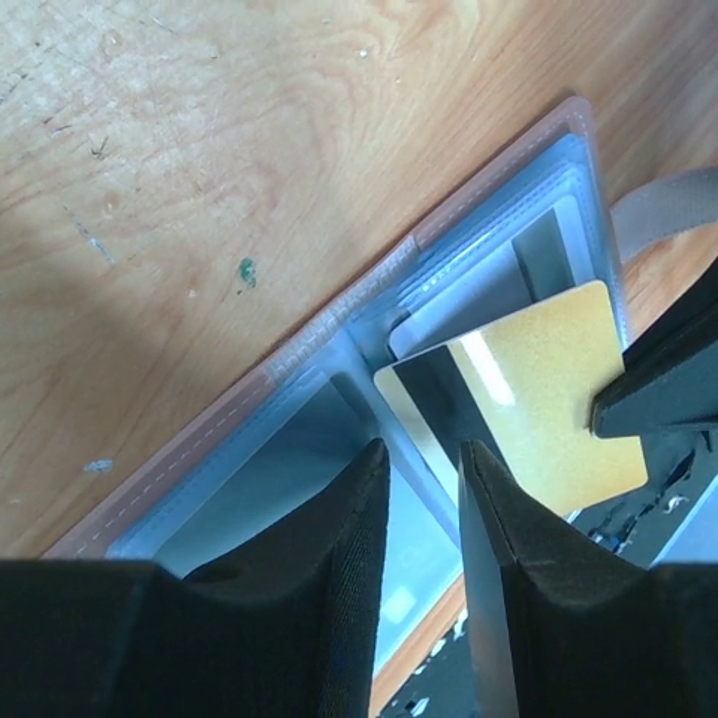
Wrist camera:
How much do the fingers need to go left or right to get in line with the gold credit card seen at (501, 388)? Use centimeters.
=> right by 1.9 cm
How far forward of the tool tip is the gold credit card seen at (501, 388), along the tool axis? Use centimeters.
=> 1.5 cm
